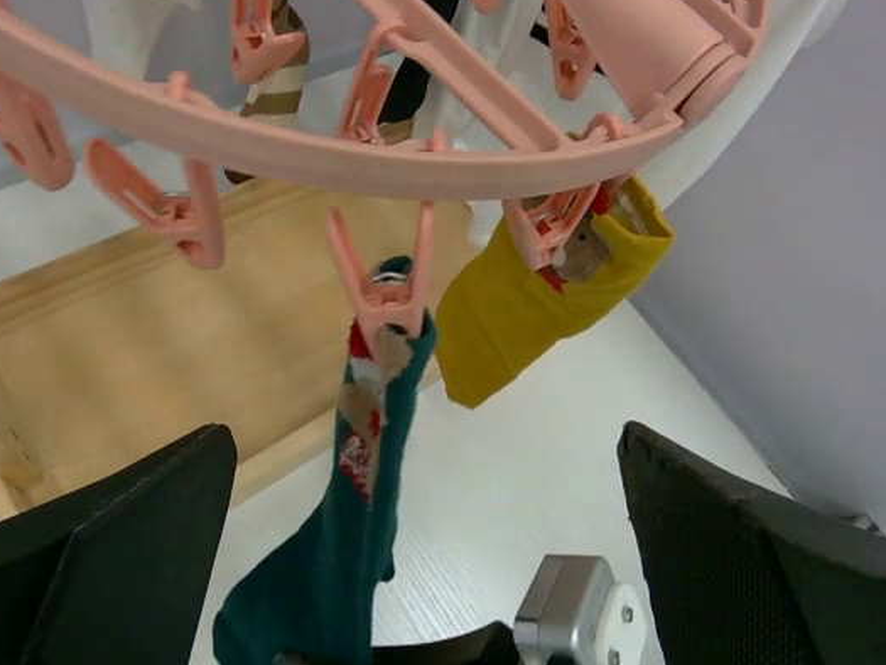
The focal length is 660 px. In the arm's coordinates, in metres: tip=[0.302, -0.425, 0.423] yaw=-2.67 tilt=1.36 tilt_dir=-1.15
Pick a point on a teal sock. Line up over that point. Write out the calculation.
Teal sock: pixel (348, 532)
Where the gripper would land: (340, 557)
Error right in the image ≈ 0.001 m
Error up in the image ≈ 0.007 m
Image right, in the arm's axes = (cos(yaw), sin(yaw)) = (cos(-2.67), sin(-2.67)) = (-0.891, -0.454)
Image up, in the arm's axes = (-sin(yaw), cos(yaw)) = (0.454, -0.891)
Move = error right * image right + error up * image up = 0.001 * (-0.891, -0.454) + 0.007 * (0.454, -0.891) = (0.002, -0.007) m
Target = tip + move = (0.302, -0.425) + (0.002, -0.007) = (0.304, -0.432) m
Distance to move = sqrt(0.002^2 + (-0.007)^2) = 0.007 m
Lined up already (within 0.02 m)? 0.007 < 0.02, so yes
